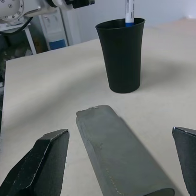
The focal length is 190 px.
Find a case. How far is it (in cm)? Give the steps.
Location: (123, 163)
Endpoints: (94, 169), (146, 149)
Apparent size = sqrt((146 - 94)^2 + (169 - 149)^2) = 56 px
Actual size ≈ 5.5 cm
Depth = focal length * actual size / apparent size = 190 * 5.5 / 56 = 18.7 cm
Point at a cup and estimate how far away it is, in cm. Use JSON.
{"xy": [123, 53], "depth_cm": 28.9}
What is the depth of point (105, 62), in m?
0.316
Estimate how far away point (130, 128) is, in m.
0.251
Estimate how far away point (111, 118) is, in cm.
22.8
